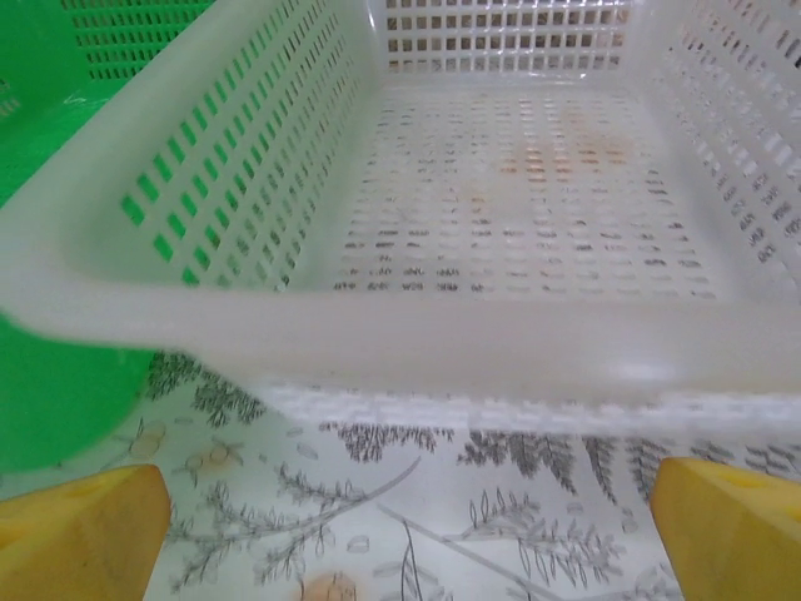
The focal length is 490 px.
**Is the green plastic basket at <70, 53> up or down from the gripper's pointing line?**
up

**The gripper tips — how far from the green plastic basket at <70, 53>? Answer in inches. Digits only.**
17.6

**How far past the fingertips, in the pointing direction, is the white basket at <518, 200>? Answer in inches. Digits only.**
7.6

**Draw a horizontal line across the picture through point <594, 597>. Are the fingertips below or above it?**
above

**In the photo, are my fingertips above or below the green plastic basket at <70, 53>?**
below

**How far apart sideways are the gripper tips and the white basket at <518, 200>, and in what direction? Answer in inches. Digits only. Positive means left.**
-2.5

